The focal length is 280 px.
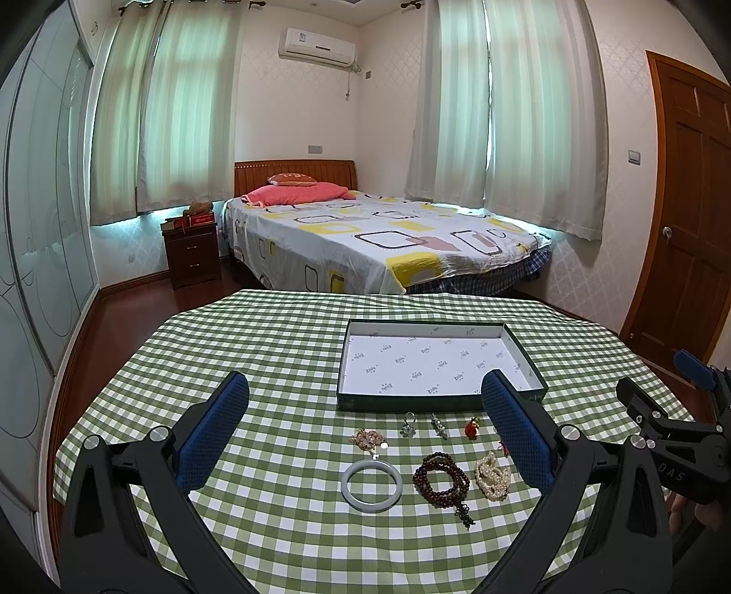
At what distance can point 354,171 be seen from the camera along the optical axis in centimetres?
295.2

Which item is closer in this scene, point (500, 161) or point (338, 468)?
point (338, 468)

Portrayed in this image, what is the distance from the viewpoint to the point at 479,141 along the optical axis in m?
1.707

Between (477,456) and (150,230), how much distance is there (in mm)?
2616

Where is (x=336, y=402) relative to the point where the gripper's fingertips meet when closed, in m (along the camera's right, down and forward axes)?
(-0.040, 0.113, 0.238)

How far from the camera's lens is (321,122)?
254.6 cm

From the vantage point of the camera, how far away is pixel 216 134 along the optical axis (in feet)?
6.090

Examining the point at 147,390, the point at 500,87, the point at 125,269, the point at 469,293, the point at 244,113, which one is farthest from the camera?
the point at 244,113

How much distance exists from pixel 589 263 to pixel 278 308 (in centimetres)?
181.8

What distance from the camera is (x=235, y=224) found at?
1.856m

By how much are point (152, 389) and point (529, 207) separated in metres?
2.006

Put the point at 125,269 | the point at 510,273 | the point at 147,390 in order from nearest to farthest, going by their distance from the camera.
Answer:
the point at 147,390
the point at 510,273
the point at 125,269

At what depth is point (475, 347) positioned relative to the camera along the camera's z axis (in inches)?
20.53

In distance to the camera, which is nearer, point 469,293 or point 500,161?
point 469,293

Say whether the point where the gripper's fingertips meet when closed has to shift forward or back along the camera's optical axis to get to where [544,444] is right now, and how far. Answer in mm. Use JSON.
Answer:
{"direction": "back", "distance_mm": 68}

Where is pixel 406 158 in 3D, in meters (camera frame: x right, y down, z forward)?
(0.376, -1.269, 2.395)

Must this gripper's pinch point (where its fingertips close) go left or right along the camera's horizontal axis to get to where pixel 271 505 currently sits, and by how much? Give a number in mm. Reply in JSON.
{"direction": "left", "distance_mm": 102}

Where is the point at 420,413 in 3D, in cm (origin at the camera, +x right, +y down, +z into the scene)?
(7.7, 16.8, 37.2)

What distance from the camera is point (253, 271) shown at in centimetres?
167.6

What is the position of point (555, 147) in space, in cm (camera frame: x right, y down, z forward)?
(119.1, -92.7, 129.6)

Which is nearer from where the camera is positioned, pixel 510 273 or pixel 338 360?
pixel 338 360

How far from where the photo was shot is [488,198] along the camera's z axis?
1841 millimetres

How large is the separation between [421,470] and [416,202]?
7.665ft

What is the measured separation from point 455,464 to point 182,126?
8.775 feet

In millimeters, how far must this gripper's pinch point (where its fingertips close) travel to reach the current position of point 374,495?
223

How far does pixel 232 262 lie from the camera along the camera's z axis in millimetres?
2348

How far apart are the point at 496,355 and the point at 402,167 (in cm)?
237.2
